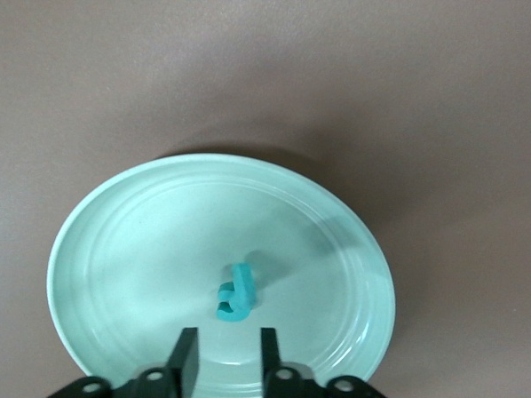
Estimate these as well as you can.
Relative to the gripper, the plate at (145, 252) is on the left.
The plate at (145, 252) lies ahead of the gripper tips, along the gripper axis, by 4 centimeters.
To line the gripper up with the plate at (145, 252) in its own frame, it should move 5 centimeters to the left and 4 centimeters up.
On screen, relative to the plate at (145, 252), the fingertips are lower.
